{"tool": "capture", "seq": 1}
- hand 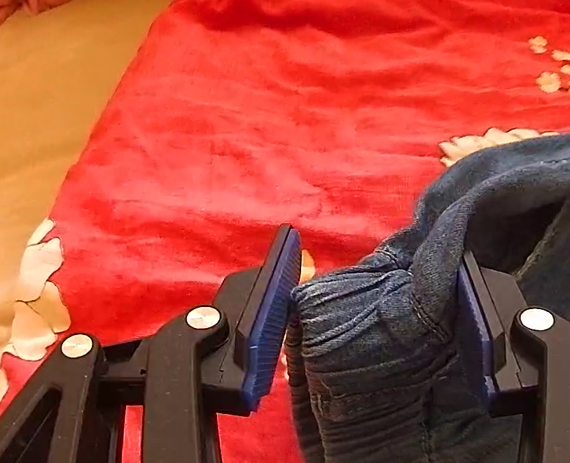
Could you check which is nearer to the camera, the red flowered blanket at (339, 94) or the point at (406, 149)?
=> It looks like the point at (406, 149) is nearer.
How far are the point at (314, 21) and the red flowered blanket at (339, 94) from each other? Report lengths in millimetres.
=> Close to 101 millimetres.
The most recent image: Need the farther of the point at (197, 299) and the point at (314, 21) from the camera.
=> Looks like the point at (314, 21).
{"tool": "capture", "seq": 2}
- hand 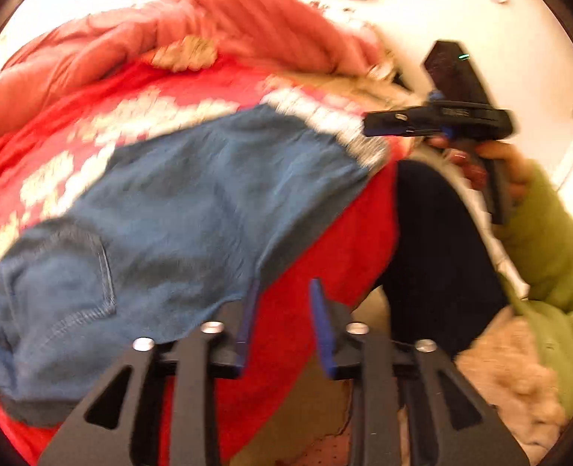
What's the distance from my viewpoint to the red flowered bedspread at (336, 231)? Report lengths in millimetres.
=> It's 206 millimetres away.
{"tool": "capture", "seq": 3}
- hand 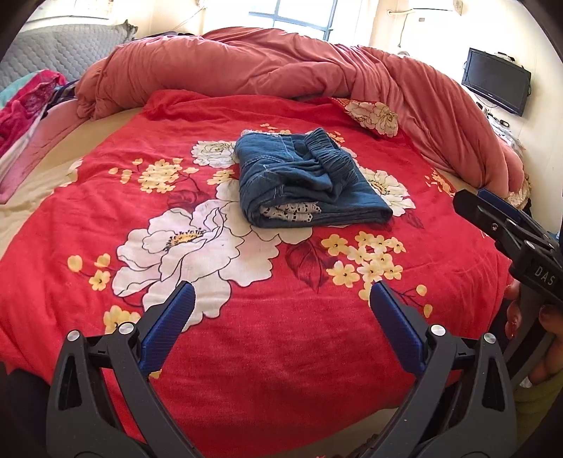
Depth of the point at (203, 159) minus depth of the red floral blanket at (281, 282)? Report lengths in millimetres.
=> By about 155 millimetres.
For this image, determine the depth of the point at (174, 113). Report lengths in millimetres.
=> That's 439 millimetres.
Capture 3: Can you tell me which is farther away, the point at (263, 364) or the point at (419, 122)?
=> The point at (419, 122) sits farther back.
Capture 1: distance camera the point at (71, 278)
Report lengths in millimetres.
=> Approximately 203 millimetres.
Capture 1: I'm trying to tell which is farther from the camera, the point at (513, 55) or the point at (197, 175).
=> Farther: the point at (513, 55)
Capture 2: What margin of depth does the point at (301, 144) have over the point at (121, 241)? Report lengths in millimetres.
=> Around 113 millimetres deeper.
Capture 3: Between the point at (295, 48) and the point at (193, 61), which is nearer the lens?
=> The point at (193, 61), by the look of it.
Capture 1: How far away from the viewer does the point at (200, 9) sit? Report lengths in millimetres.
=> The camera is 357 millimetres from the point at (200, 9).
